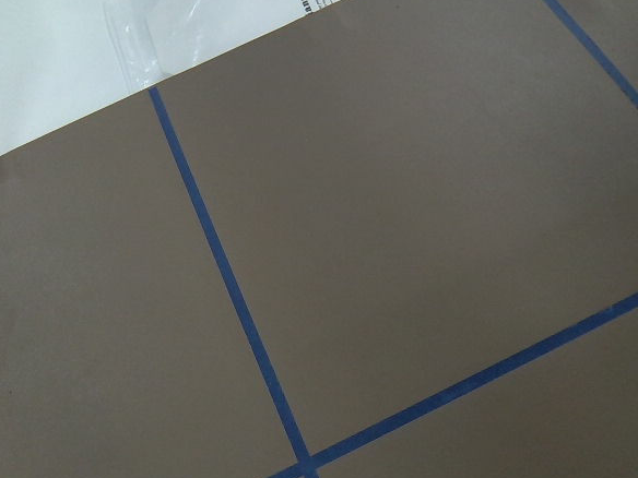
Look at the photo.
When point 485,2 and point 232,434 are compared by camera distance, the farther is point 485,2.
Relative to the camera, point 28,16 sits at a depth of seventy-three centimetres.
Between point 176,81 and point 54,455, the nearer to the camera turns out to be point 54,455.
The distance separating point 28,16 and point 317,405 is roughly sixty-nine centimetres.
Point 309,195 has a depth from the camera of forty-seven centimetres.
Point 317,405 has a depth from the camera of forty centimetres.
